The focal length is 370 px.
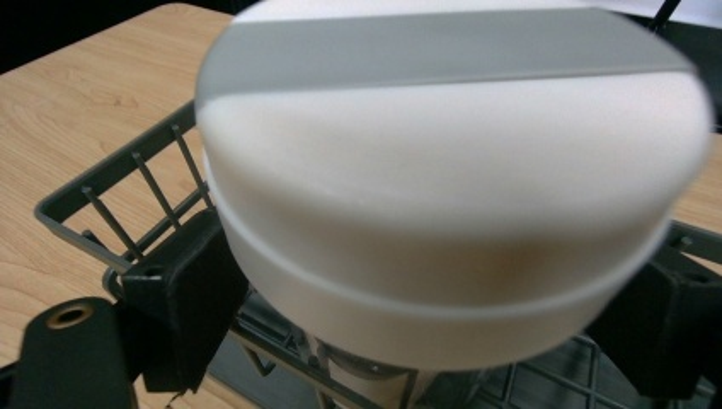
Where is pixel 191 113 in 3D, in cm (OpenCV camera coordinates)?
(-7.0, -3.8, 15.3)

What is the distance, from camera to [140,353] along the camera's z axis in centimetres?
6.2

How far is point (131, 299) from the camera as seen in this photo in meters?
0.062

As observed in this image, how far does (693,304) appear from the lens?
6.0 cm

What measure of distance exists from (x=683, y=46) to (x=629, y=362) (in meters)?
1.034

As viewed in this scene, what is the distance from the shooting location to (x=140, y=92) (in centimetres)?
34.8

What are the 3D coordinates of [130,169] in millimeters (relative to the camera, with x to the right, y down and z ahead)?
(-85, -13, 136)

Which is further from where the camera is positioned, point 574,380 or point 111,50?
point 111,50

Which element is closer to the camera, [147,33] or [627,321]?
[627,321]

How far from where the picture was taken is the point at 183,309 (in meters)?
0.064

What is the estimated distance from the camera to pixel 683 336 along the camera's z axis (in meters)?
0.062

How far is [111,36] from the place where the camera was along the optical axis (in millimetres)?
428

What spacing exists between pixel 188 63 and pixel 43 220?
12.74 inches

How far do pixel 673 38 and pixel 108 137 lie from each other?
108.1 centimetres

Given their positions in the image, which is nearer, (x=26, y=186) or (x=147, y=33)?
(x=26, y=186)

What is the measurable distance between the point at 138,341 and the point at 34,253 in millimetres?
231

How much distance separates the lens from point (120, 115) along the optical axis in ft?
1.063
